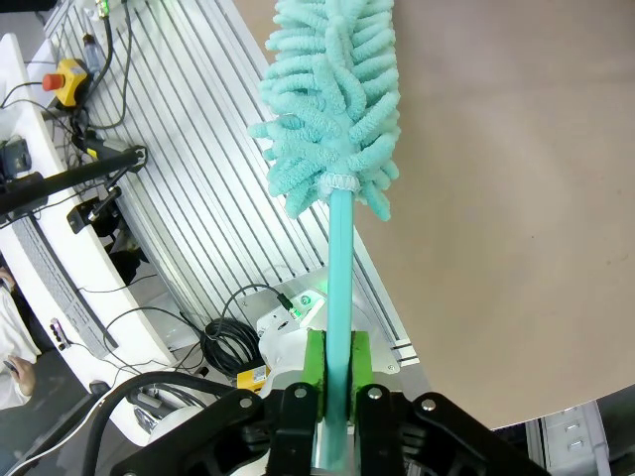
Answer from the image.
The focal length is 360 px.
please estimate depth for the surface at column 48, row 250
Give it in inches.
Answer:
I'd estimate 26.8 inches.
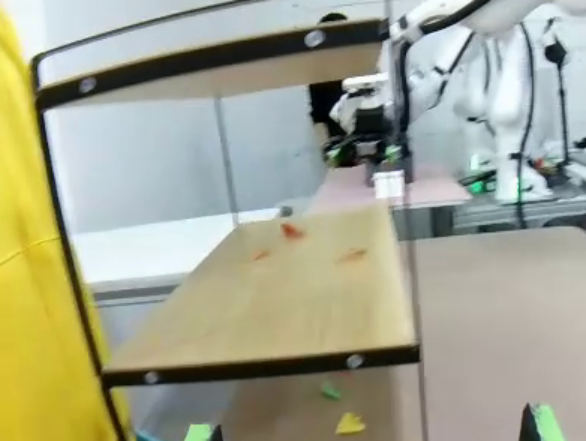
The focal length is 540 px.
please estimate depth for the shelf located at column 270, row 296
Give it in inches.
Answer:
I'd estimate 16.2 inches.
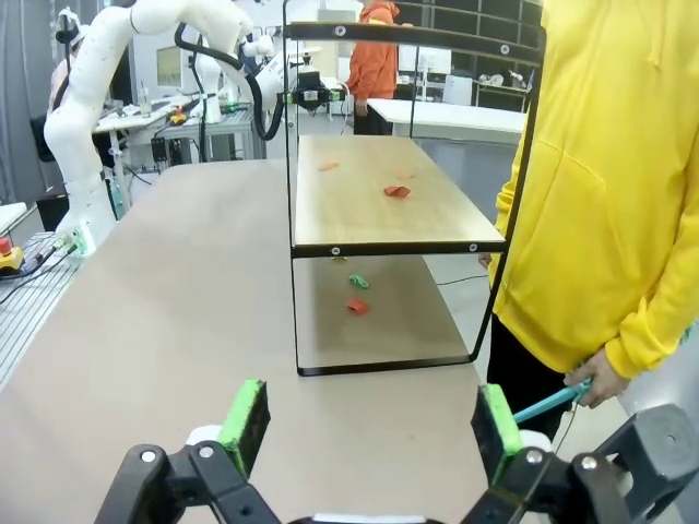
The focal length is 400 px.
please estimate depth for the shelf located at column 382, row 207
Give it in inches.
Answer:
I'd estimate 14.9 inches.
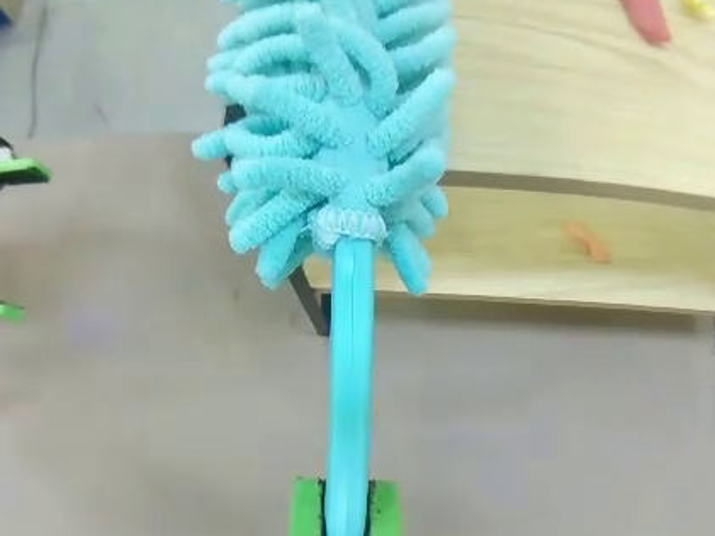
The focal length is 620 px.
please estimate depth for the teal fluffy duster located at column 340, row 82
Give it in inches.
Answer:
I'd estimate 6.1 inches.
